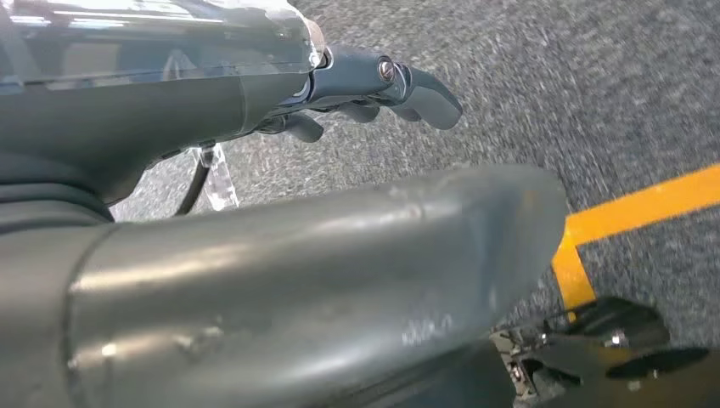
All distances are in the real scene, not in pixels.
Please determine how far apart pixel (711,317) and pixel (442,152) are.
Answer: Just about 367 mm.
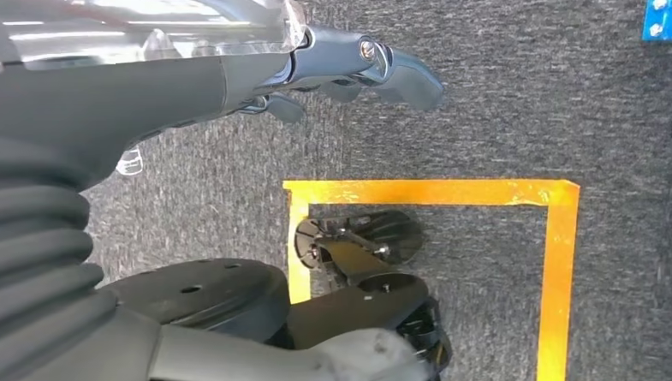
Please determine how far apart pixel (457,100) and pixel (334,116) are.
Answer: Just about 188 mm.
